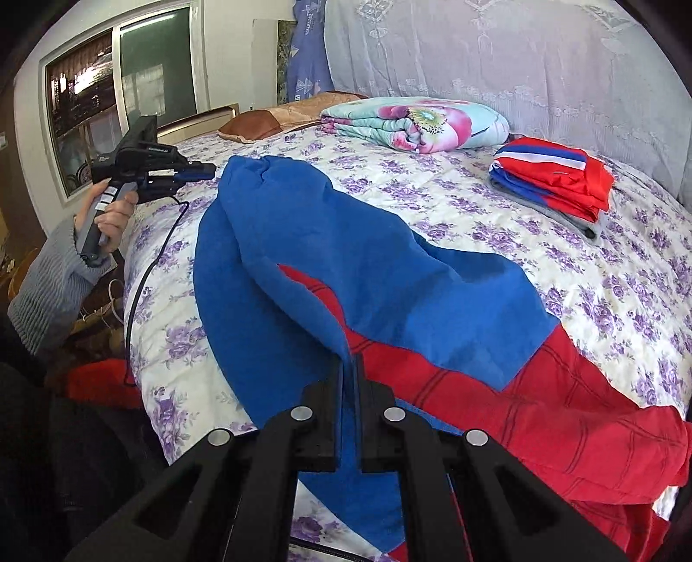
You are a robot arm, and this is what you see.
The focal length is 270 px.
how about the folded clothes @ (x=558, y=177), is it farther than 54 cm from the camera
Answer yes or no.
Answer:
no
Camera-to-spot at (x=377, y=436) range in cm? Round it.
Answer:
The range from the camera to the spot at (x=377, y=436) is 7 cm.
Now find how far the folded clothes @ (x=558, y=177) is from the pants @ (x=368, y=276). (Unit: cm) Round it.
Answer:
The actual distance between the pants @ (x=368, y=276) and the folded clothes @ (x=558, y=177) is close to 39 cm.
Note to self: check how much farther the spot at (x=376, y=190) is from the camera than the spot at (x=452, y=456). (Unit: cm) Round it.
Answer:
The spot at (x=376, y=190) is farther from the camera than the spot at (x=452, y=456) by 31 cm.
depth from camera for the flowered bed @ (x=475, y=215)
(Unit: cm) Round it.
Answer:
The camera is separated from the flowered bed @ (x=475, y=215) by 33 cm.
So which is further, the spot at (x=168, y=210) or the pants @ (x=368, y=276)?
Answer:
Of the spot at (x=168, y=210) and the pants @ (x=368, y=276), the one sitting further away is the spot at (x=168, y=210).
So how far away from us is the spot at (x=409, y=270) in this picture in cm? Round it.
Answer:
Along the camera's viewing axis, the spot at (x=409, y=270) is 19 cm out.
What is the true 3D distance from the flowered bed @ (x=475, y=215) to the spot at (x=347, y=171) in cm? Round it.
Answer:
The vector from the flowered bed @ (x=475, y=215) to the spot at (x=347, y=171) has a length of 22 cm.
